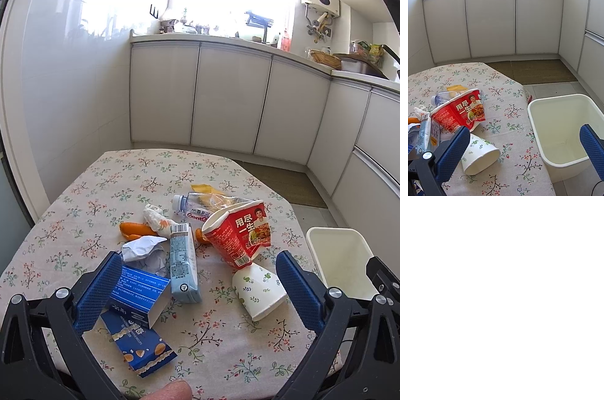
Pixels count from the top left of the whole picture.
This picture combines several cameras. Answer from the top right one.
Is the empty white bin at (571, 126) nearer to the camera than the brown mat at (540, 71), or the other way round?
the empty white bin
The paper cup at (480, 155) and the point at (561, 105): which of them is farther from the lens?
the point at (561, 105)
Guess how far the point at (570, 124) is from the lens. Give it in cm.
48.1 cm
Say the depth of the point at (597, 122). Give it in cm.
34.8 cm
